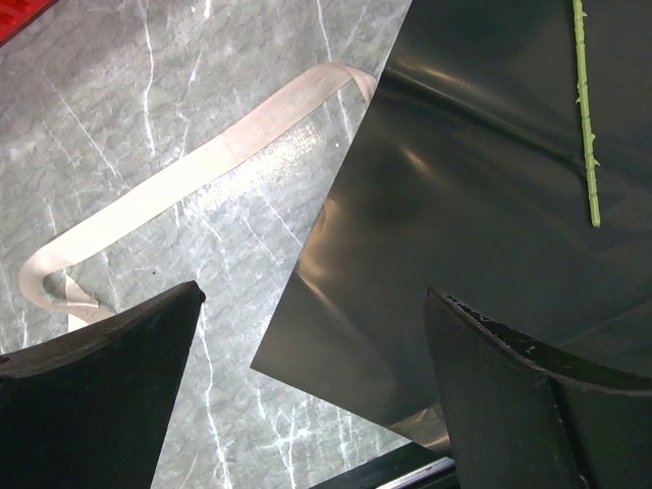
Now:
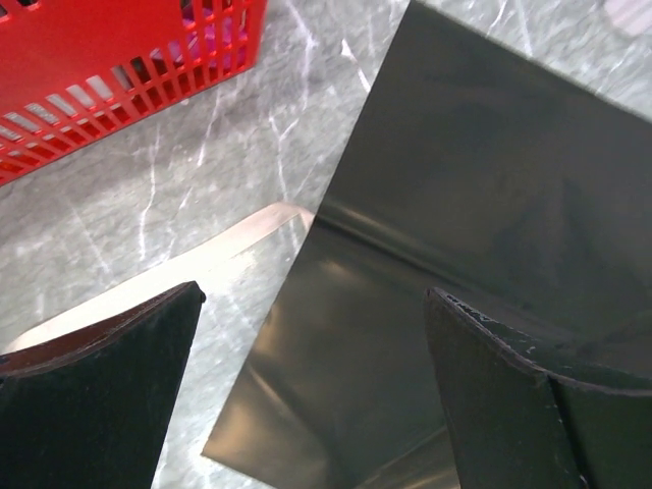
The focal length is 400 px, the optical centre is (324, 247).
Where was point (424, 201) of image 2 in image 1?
[538, 44]
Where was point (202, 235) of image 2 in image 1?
[222, 119]
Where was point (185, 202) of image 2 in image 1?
[196, 74]
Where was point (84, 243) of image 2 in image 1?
[82, 140]
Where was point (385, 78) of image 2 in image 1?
out of view
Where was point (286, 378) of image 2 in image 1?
[341, 295]
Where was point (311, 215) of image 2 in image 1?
[370, 79]
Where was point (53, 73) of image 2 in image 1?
out of view
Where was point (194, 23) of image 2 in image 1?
out of view
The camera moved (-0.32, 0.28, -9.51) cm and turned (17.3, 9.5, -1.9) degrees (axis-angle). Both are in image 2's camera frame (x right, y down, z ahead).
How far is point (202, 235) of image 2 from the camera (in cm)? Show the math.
In image 1: (222, 119)
Lens distortion: small
Without the rotation = (222, 119) rotated by (-17.3, -9.5, 1.9) degrees = (157, 236)
Shift in x = 157 - 202 = -45 px
Pixels from centre = 157 - 324 = -167 px
Depth = (focal length * move right - pixels from centre * move ahead) / shift = (400 * (-0.32) - (-167) * (-9.51)) / (-45) = (-128 - 1588.17) / (-45) = -1716.17 / (-45) = 38.1 cm
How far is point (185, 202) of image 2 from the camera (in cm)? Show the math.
In image 1: (196, 74)
Lens distortion: small
Without the rotation = (196, 74) rotated by (-17.3, -9.5, 1.9) degrees = (136, 193)
Shift in x = 136 - 185 = -49 px
Pixels from centre = 136 - 324 = -188 px
Depth = (focal length * move right - pixels from centre * move ahead) / shift = (400 * (-0.32) - (-188) * (-9.51)) / (-49) = (-128 - 1787.88) / (-49) = -1915.88 / (-49) = 39.1 cm
